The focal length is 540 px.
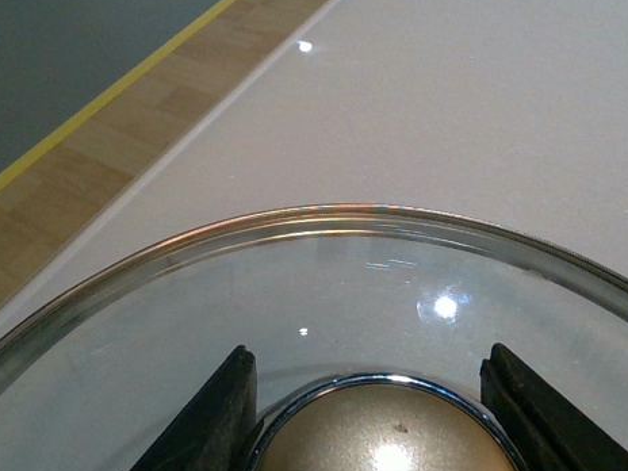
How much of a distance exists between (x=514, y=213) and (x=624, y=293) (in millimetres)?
112

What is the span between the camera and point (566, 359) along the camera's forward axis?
189mm

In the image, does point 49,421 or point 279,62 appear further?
point 279,62

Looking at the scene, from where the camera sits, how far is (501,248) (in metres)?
0.177

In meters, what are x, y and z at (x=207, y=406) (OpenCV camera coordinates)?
(-0.015, 0.025, 0.078)

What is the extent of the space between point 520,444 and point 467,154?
0.233m

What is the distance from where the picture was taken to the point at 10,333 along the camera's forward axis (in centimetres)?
15.1

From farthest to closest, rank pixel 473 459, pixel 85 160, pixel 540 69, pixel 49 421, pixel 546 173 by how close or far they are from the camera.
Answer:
pixel 85 160, pixel 540 69, pixel 546 173, pixel 49 421, pixel 473 459

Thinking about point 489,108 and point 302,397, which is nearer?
point 302,397

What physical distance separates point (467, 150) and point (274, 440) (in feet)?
0.821

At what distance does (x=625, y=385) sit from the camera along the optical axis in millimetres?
193

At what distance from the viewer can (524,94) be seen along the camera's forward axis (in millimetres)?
325

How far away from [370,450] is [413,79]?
304 mm

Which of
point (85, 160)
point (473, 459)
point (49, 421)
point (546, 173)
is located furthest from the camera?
point (85, 160)

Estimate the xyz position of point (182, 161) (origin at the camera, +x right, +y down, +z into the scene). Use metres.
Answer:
(-0.076, -0.043, 0.314)

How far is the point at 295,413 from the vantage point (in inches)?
3.12

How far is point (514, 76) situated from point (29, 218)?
133.3 centimetres

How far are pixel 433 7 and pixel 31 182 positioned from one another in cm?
135.6

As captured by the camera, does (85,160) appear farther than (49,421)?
Yes

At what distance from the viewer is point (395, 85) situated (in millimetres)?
342

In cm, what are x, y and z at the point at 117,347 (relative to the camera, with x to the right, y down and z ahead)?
(-6.9, 3.9, 18.9)

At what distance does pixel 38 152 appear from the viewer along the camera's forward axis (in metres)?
1.527

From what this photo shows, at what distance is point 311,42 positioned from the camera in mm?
385
